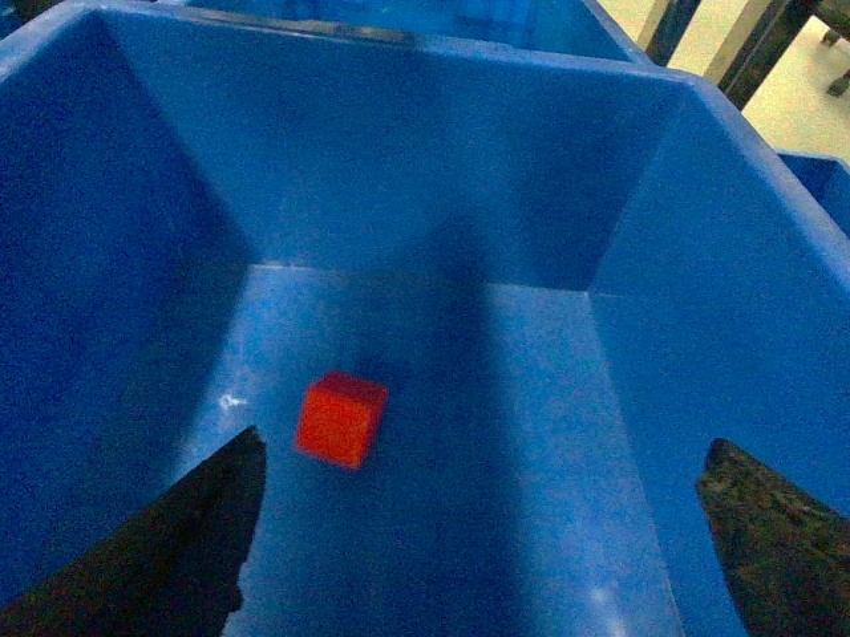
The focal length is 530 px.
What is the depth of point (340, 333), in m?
0.37
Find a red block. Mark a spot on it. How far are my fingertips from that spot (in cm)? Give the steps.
Where the fingertips would meet: at (482, 450), depth ≈ 10.1 cm
Red block: at (343, 405), depth ≈ 26.8 cm
Forward = object depth − fingertip depth = 26.8 − 10.1 = 16.7 cm
Right of the fingertips ≈ -5.5 cm
Down from the fingertips ≈ 1.5 cm
Straight-line distance = √(forward² + right² + down²) = √(16.7² + (-5.5)² + 1.5²) = 17.6 cm
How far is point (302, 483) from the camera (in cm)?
29.1
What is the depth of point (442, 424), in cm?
32.9
